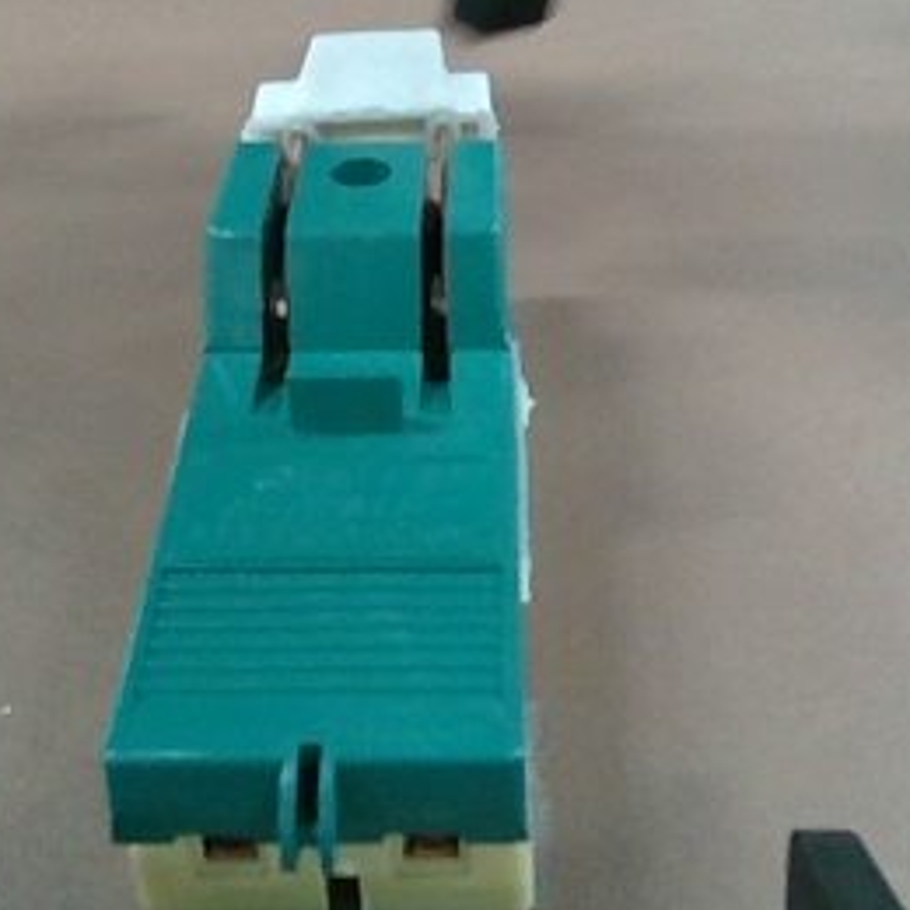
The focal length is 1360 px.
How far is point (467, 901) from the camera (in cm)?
14.7
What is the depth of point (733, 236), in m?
0.272
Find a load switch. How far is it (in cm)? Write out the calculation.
Location: (334, 558)
Opposite edges: (174, 479), (528, 476)
Size in the image = √((528 − 174)² + (479 − 476)²) = 354 px
Real size ≈ 4.3 cm
Depth = focal length × real size / size in the image = 1360 × 4.3 / 354 = 16.5 cm
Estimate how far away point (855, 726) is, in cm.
17.3
